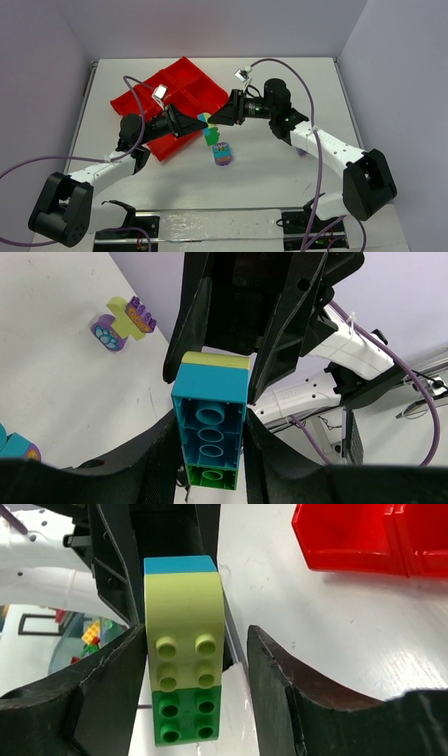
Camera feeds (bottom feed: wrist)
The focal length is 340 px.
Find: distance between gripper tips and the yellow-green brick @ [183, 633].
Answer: Something like 1.3 centimetres.
